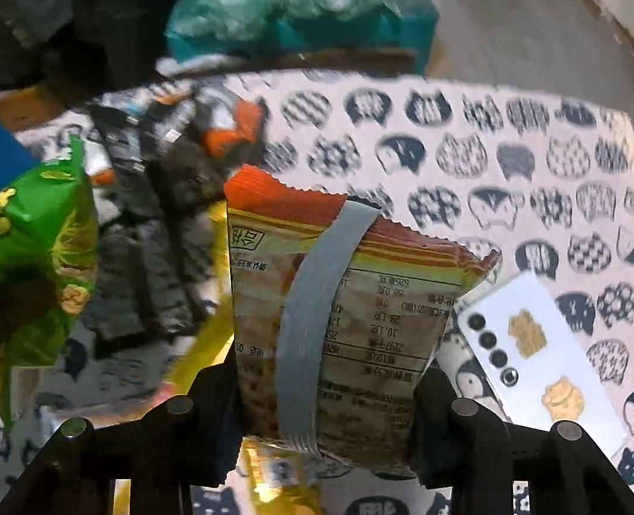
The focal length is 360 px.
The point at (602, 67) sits 82.1 cm from the camera.
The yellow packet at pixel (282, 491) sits 16.8 cm from the camera.
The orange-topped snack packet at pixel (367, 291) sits 7.5 cm from the camera.
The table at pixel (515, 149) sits 26.5 cm from the camera.
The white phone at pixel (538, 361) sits 20.5 cm from the camera.
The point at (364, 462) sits 8.4 cm from the camera.
